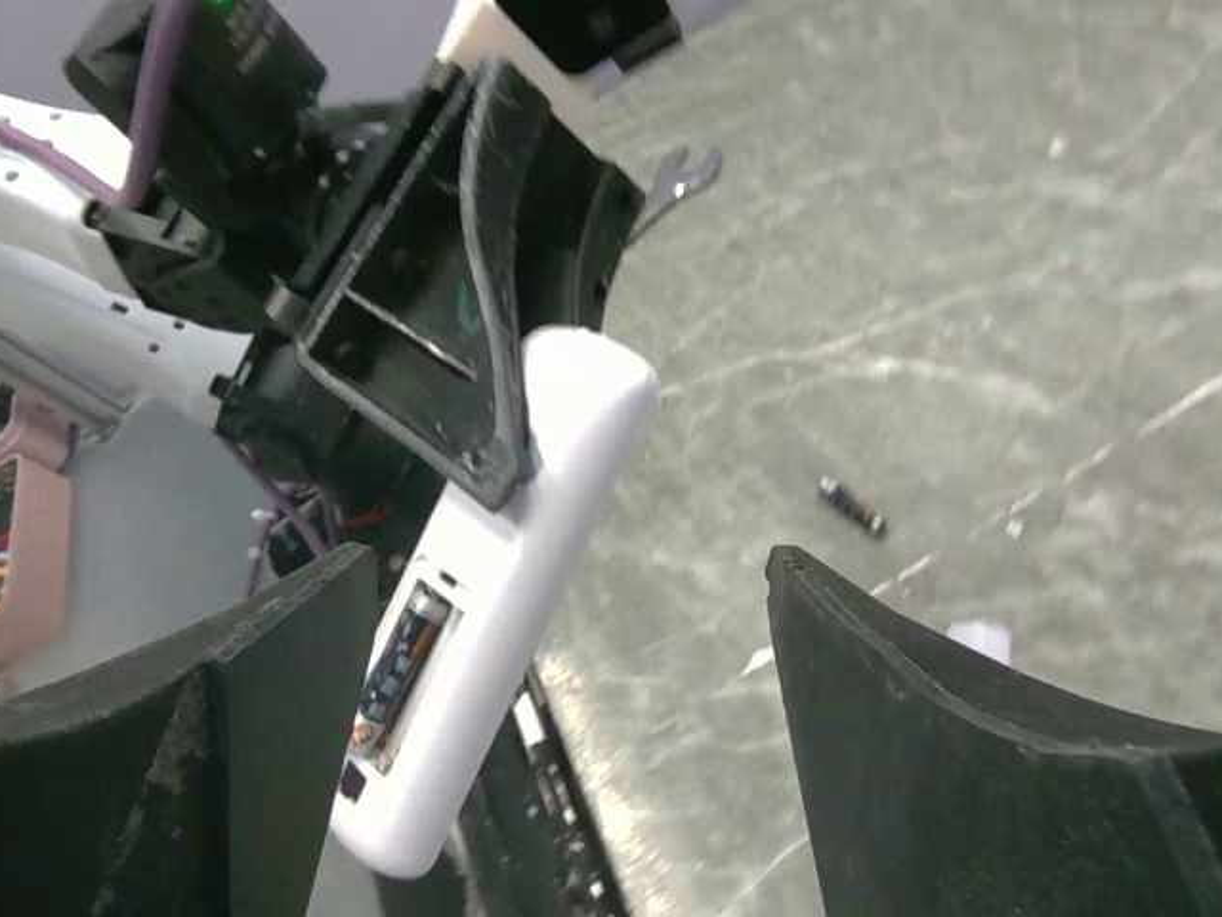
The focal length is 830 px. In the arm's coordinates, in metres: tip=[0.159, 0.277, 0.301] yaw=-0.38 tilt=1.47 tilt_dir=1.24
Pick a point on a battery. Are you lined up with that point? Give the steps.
Battery: pixel (424, 616)
Going straight down, the gripper lands at: (843, 825)
Gap right in the picture ≈ -0.058 m
Gap up in the picture ≈ 0.013 m
Picture right, in the arm's axes = (cos(yaw), sin(yaw)) = (cos(-0.38), sin(-0.38)) = (0.929, -0.371)
Picture up, in the arm's axes = (-sin(yaw), cos(yaw)) = (0.371, 0.929)
Move = gap right × picture right + gap up × picture up = -0.058 × (0.929, -0.371) + 0.013 × (0.371, 0.929) = (-0.049, 0.034) m
Target = tip + move = (0.159, 0.277) + (-0.049, 0.034) = (0.110, 0.311) m
Length of the move = √((-0.049)² + 0.034²) = 0.060 m
Lined up (within 0.02 m)? 0.060 ≥ 0.02, so no
